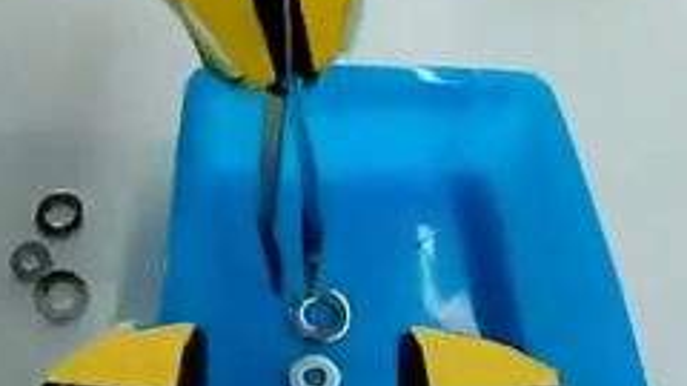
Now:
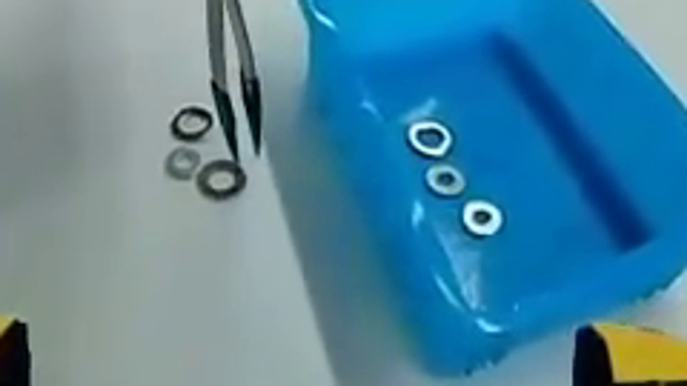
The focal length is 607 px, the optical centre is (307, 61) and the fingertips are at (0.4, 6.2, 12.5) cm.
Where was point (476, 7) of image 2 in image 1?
[457, 143]
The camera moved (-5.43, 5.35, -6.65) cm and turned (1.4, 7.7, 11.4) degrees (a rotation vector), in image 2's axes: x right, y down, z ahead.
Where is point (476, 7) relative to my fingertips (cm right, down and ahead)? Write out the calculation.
Match in image 1: (457, 143)
Lens distortion: small
Without the rotation = (457, 143) rotated by (-1.4, -7.7, -11.4) degrees = (388, 133)
Parallax in y = 133 - 7 = 126 px
Pixels from centre = 133 - 61 = 72 px
Depth = (focal length * move down - pixels from centre * move ahead) / parallax = (607 * 5.35 - 72 * (-6.65)) / 126 = (3247.45 - (-478.8)) / 126 = 3726.25 / 126 = 29.6 cm
Right of the camera ≈ 8.5 cm
Down from the camera ≈ -2.8 cm
From the fingertips = (right, down, depth) - fingertips = (8.5, -2.8, 29.6) - (0.4, 6.2, 12.5) = (8.1, -9.0, 17.1) cm
Between the fingers? no
